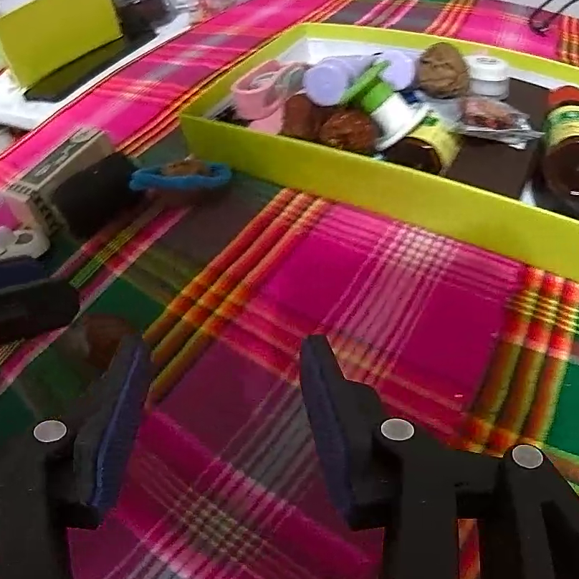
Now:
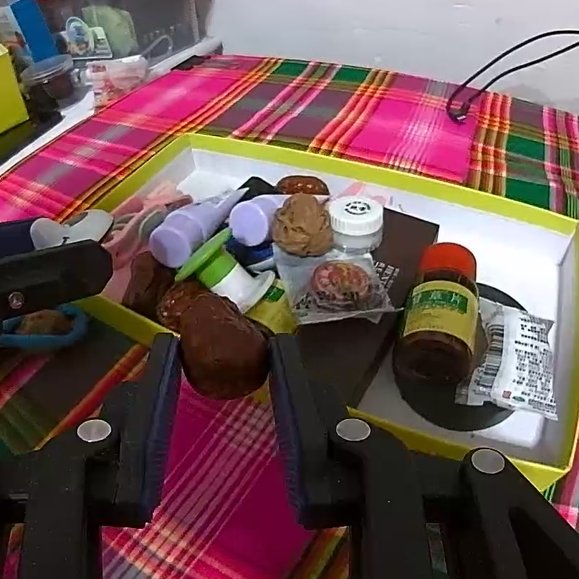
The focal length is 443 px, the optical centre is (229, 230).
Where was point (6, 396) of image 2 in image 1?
[141, 248]
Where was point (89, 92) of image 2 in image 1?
[181, 13]
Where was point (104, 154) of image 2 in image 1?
[211, 54]
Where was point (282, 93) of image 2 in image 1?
[375, 9]
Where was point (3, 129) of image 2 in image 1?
[94, 47]
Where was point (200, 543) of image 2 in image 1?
[383, 362]
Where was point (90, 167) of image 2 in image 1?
[199, 64]
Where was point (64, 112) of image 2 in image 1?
[158, 30]
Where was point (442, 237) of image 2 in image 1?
hidden
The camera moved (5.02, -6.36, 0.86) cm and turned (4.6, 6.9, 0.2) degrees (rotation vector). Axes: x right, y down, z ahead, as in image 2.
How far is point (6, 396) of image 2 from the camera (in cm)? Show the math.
Same point in image 1: (141, 248)
Lens distortion: too large to triangulate
Depth ~ 21.0 cm
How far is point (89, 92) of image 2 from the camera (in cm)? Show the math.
Same point in image 1: (181, 13)
Lens distortion: too large to triangulate
Depth ~ 54.9 cm
